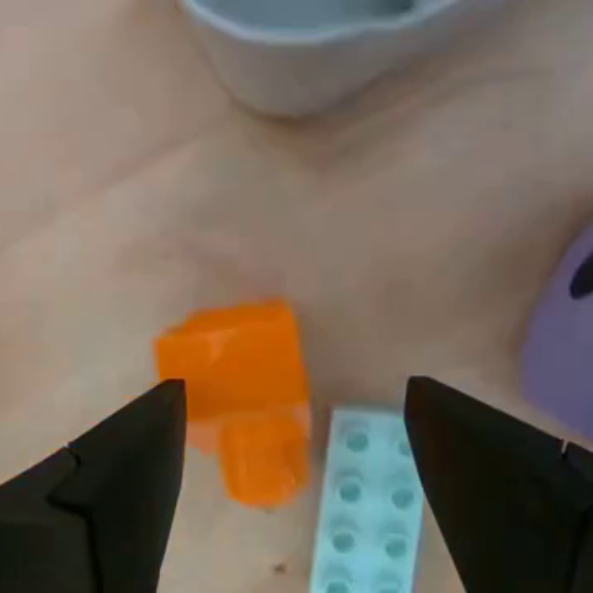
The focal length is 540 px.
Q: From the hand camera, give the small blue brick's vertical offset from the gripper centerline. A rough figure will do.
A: down by 70 mm
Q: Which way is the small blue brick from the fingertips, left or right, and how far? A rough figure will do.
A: right by 30 mm
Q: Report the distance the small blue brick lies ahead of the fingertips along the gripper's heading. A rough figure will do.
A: approximately 38 mm
